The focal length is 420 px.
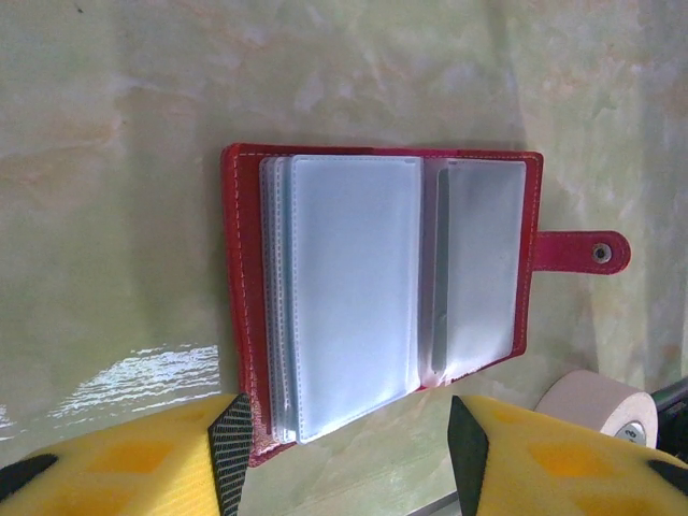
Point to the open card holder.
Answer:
(376, 290)

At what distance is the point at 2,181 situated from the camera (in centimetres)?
9.8

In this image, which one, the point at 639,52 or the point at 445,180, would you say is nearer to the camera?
the point at 445,180

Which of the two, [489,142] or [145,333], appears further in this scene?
[489,142]

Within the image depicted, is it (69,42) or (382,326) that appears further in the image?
(382,326)

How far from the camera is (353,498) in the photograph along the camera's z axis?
0.589ft

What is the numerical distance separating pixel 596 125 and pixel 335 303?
208 mm

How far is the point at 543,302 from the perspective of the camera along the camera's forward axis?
9.56 inches

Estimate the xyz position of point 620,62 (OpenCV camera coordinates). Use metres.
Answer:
(0.167, -0.117, 0.252)

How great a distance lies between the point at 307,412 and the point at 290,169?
78mm

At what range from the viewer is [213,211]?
5.00 inches

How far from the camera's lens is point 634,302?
0.32 m

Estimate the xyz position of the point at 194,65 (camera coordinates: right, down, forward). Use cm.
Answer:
(-4.2, -5.4, 11.7)

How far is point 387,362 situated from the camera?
6.25 inches

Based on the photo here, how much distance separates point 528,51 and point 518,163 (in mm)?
56

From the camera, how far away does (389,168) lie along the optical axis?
146 millimetres

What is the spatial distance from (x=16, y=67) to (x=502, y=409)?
0.13m

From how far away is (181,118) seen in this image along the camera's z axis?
0.12 meters
